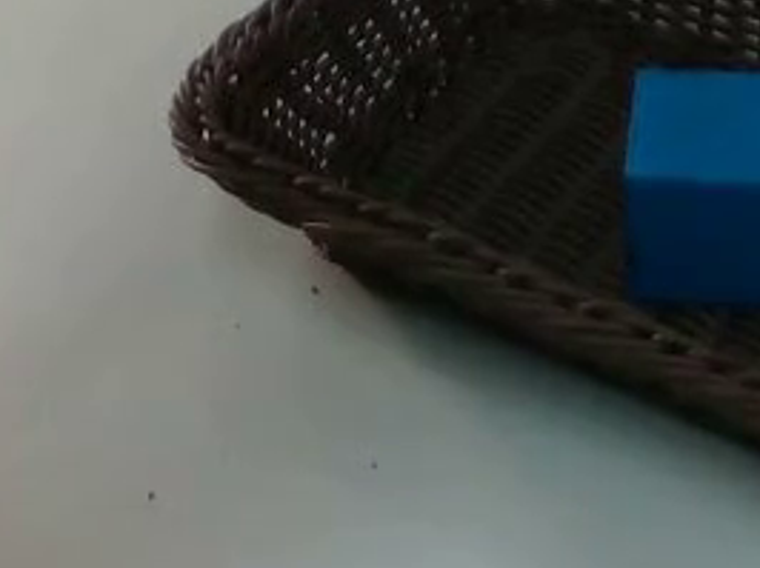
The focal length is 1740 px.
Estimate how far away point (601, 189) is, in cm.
56.5
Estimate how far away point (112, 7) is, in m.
0.668
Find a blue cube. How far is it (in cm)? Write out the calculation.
Location: (715, 138)
Edge pixels: (712, 72), (712, 303)
Apparent size = 303 - 72 = 231 px
Physical size ≈ 6.9 cm
Distance = focal length * physical size / apparent size = 1740 * 6.9 / 231 = 52.0 cm
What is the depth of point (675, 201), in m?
0.496
